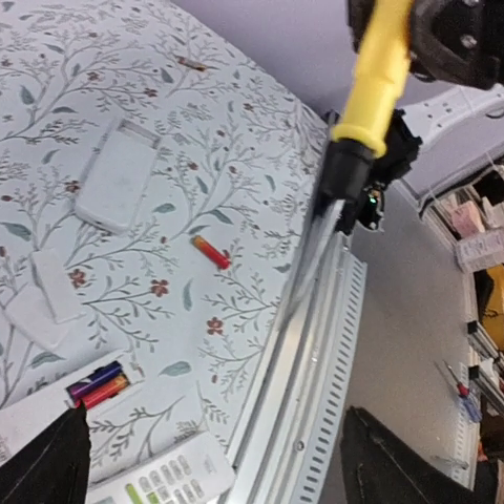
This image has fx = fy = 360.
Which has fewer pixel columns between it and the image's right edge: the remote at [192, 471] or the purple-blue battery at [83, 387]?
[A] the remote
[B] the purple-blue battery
A
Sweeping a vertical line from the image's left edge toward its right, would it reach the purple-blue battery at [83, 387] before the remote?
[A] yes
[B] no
A
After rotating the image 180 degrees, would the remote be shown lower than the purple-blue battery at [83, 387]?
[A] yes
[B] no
B
